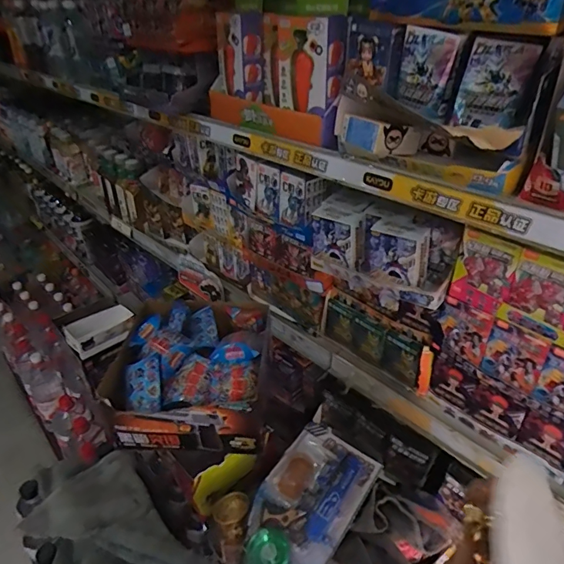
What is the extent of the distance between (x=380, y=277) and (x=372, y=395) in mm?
236

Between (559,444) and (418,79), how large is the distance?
50.9 centimetres

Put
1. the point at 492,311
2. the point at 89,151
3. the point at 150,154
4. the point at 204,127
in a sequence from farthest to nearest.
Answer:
the point at 89,151 > the point at 150,154 > the point at 204,127 > the point at 492,311

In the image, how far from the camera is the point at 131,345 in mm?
750

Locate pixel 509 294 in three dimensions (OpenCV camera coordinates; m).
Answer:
(0.287, 0.015, 0.564)

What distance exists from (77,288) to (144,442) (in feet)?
4.184

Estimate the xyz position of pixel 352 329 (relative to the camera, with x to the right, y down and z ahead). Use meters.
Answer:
(0.131, 0.087, 0.828)

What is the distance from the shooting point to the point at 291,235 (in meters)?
0.785

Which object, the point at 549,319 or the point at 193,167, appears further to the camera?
the point at 193,167

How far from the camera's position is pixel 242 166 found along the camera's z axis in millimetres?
820

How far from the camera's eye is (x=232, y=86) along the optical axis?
31.29 inches

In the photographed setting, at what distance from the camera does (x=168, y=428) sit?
66.5cm

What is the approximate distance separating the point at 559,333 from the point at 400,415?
31.2 centimetres

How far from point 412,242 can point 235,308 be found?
0.361 m

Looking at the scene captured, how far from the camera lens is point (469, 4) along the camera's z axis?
0.464 m

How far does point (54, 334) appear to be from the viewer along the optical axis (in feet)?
5.082

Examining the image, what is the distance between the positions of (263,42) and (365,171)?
1.049 ft

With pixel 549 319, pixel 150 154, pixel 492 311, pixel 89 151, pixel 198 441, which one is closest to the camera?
pixel 549 319

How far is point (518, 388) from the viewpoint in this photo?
1.996 feet

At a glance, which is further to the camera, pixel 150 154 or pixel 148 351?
pixel 150 154

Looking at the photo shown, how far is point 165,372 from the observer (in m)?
0.697

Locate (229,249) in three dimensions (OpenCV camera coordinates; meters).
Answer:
(-0.121, -0.074, 1.034)

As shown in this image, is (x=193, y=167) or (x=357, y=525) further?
(x=193, y=167)
